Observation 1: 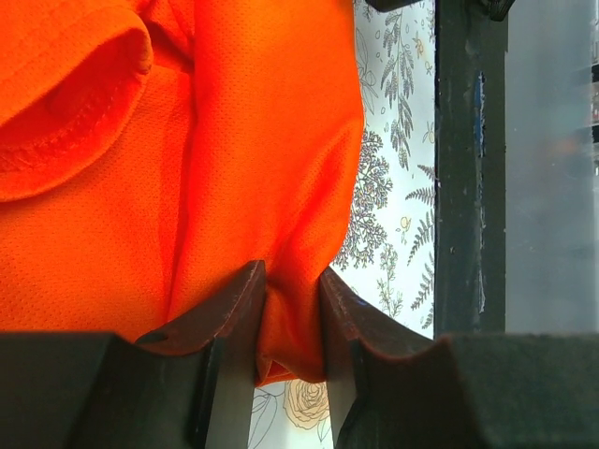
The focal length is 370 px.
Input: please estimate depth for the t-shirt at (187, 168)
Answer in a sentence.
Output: Seen from the camera, the t-shirt at (187, 168) lies at a depth of 13.2cm.
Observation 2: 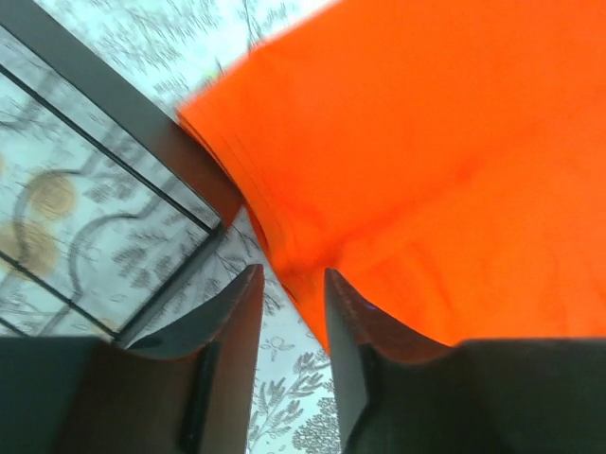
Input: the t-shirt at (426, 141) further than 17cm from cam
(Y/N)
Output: Y
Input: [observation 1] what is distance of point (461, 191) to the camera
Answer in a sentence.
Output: From the look of it, point (461, 191) is 29.4cm from the camera.
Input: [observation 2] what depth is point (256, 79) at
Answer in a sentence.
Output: Point (256, 79) lies at roughly 19.0cm from the camera.
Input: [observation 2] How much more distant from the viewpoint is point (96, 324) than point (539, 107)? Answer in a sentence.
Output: Seen from the camera, point (96, 324) lies further off than point (539, 107) by about 3.1cm.
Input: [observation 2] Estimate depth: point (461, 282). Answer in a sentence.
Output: Seen from the camera, point (461, 282) lies at a depth of 23.1cm.
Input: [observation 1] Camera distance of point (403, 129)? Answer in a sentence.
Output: Seen from the camera, point (403, 129) lies at a depth of 24.1cm.
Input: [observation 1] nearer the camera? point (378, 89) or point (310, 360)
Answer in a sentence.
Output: In the comparison between point (378, 89) and point (310, 360), the closer to the camera is point (310, 360).
